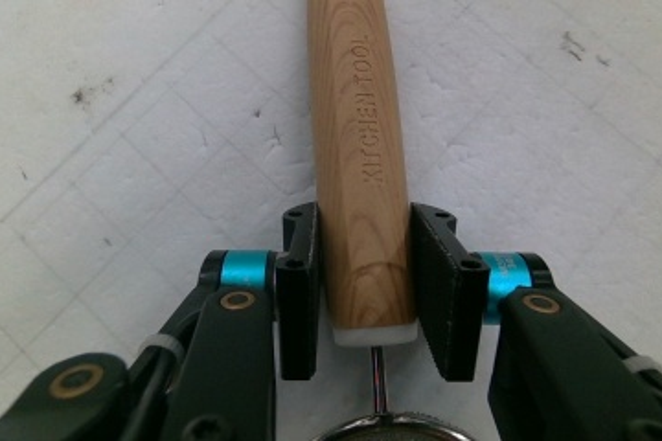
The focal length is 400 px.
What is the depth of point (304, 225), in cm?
8.1
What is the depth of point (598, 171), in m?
0.110
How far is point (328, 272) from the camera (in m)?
0.083
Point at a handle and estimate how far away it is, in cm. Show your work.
Pixel: (355, 118)
Endpoints: (317, 174), (403, 167)
Size in pixels = sqrt((403 - 317)^2 + (174 - 167)^2) = 86 px
Actual size ≈ 1.8 cm
Depth = focal length * actual size / size in pixels = 400 * 1.8 / 86 = 8.4 cm
